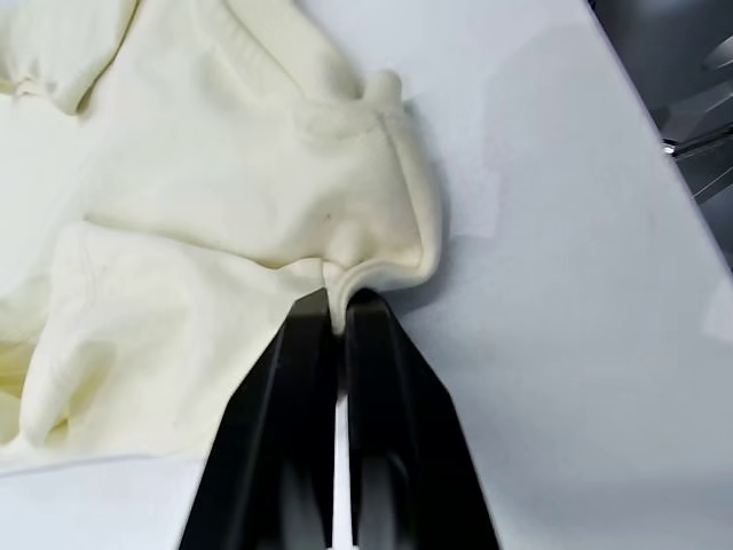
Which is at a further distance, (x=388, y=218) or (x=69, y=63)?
(x=69, y=63)

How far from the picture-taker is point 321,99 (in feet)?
0.331

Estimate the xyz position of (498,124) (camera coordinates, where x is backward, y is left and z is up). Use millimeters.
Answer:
(-94, -35, 45)

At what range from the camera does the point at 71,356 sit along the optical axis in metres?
0.126

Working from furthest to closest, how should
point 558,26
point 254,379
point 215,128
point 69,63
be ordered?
point 69,63 → point 215,128 → point 558,26 → point 254,379

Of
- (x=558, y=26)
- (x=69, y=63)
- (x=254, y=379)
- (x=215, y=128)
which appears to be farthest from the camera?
(x=69, y=63)

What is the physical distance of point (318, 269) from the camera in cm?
9.8

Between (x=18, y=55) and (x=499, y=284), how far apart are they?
295 millimetres

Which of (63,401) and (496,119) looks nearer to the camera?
(496,119)

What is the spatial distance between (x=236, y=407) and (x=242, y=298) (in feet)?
0.161

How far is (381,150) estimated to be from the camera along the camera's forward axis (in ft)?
0.299

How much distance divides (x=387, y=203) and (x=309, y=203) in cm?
2.2

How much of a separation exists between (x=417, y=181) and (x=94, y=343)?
127 millimetres

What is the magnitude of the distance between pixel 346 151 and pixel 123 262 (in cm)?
9.3

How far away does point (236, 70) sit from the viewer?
121 millimetres

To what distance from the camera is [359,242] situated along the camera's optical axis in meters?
0.093

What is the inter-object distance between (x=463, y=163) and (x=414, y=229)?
2.4cm

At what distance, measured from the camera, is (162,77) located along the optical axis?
13.7 cm

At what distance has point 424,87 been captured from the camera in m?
0.101

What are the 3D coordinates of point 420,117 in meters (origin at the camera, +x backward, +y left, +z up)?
(-0.100, -0.015, 0.050)

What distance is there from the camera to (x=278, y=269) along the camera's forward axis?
0.103 meters

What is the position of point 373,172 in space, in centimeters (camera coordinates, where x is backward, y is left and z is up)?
(-9.0, -0.2, 3.1)

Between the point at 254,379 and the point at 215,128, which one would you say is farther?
the point at 215,128
